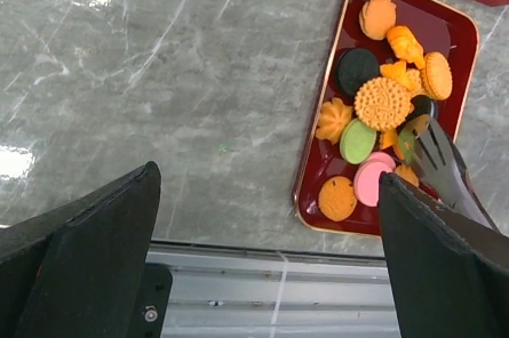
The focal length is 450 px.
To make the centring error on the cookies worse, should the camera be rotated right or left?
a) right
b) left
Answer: b
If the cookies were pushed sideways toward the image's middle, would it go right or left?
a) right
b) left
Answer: b
